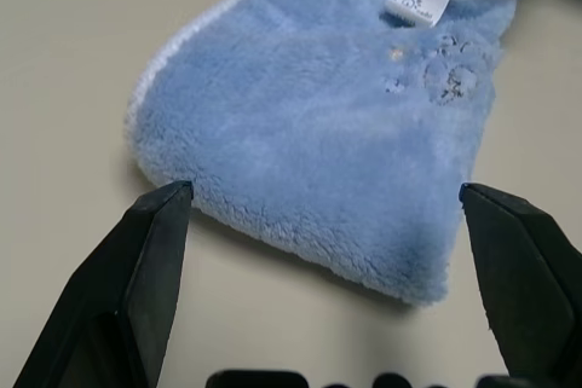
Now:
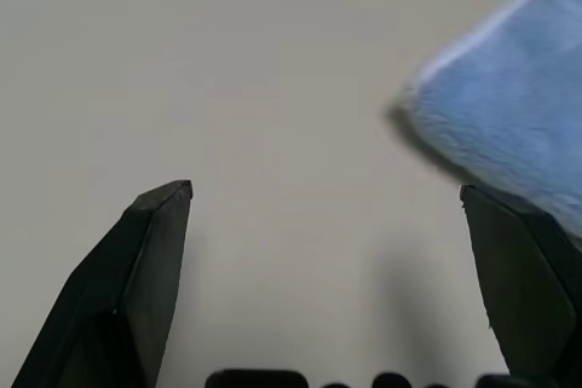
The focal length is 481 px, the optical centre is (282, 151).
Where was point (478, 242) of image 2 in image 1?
on the gripper
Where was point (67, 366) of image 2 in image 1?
on the gripper
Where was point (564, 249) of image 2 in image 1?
on the gripper
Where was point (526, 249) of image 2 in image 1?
on the gripper
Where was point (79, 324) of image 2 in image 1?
on the gripper
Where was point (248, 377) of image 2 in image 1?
on the gripper
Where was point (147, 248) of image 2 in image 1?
on the gripper
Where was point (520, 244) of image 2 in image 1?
on the gripper
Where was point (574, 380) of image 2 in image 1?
on the gripper
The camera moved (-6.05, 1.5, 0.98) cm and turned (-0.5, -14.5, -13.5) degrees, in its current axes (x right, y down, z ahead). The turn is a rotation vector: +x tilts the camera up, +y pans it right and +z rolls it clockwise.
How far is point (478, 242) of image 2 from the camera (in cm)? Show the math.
Match in image 1: it moves with the camera, so can't triangulate
Depth ≈ 11.4 cm
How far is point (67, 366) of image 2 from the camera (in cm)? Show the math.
Match in image 1: it moves with the camera, so can't triangulate
Depth ≈ 7.0 cm
